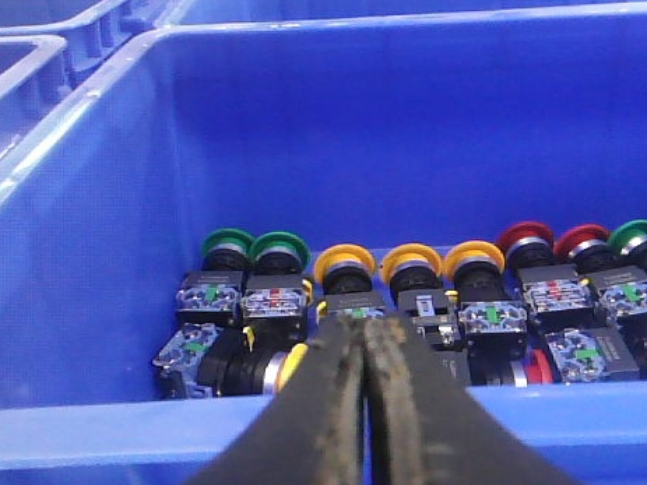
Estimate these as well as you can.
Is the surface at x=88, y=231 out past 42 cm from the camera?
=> No.
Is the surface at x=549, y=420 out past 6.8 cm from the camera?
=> Yes.
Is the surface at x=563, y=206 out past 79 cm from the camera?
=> No.
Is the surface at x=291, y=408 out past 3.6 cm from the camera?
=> Yes.
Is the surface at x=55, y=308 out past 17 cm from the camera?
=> Yes.
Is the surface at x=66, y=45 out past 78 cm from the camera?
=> No.
